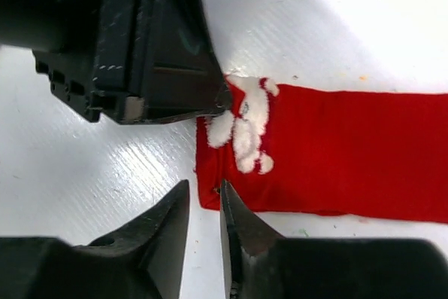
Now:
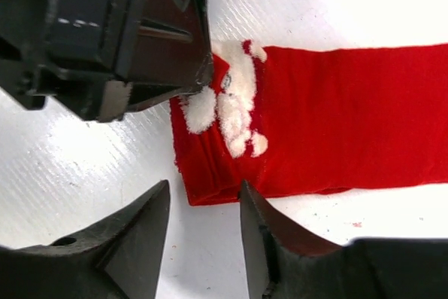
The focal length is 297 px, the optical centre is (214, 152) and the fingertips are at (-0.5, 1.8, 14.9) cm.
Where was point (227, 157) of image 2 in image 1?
[234, 170]
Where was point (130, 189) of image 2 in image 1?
[160, 193]
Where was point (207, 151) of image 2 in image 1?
[219, 163]
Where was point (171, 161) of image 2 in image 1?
[191, 169]
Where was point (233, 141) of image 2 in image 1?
[244, 158]
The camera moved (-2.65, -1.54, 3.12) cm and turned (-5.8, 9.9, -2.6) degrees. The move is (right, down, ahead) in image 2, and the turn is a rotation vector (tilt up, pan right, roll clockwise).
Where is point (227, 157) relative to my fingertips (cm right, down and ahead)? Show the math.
Same point in image 1: (234, 170)
Lens distortion: small
With the camera's turn undone = (234, 170) rotated by (5.8, -9.9, 2.6) degrees = (182, 140)
Shift in x = 182 - 227 = -45 px
Pixels from centre = 182 - 214 = -32 px
Depth = (focal length · move right - pixels from centre · move ahead) / shift = (297 · (-2.65) - (-32) · 3.12) / (-45) = (-787.05 - (-99.84)) / (-45) = -687.21 / (-45) = 15.3 cm
Right of the camera = (x - centre x) · depth / focal length = (227 - 214) · 15.3 / 297 = 0.7 cm
Down from the camera = (y - centre y) · depth / focal length = (157 - 152) · 15.3 / 297 = 0.3 cm
Offset = (right, down, depth) - fingertips = (0.7, 0.3, 15.3) - (-0.5, 1.8, 14.9) = (1.2, -1.5, 0.4) cm
If I closed now, would that point be between the fingertips? maybe
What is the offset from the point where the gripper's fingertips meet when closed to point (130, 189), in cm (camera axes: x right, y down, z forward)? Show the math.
Same point in image 1: (160, 193)
Lens distortion: small
With the camera's turn undone = (160, 193) rotated by (5.8, -9.9, 2.6) degrees = (104, 160)
Shift in y = 160 - 189 = -29 px
Pixels from centre = 160 - 152 = 8 px
Depth = (focal length · move down - pixels from centre · move ahead) / shift = (297 · (-1.54) - 8 · 3.12) / (-29) = (-457.38 - 24.96) / (-29) = -482.34 / (-29) = 16.6 cm
Right of the camera = (x - centre x) · depth / focal length = (130 - 214) · 16.6 / 297 = -4.7 cm
Down from the camera = (y - centre y) · depth / focal length = (189 - 152) · 16.6 / 297 = 2.1 cm
Offset = (right, down, depth) - fingertips = (-4.7, 2.1, 16.6) - (-0.5, 1.8, 14.9) = (-4.2, 0.3, 1.7) cm
If I closed now, would that point be between the fingertips? maybe
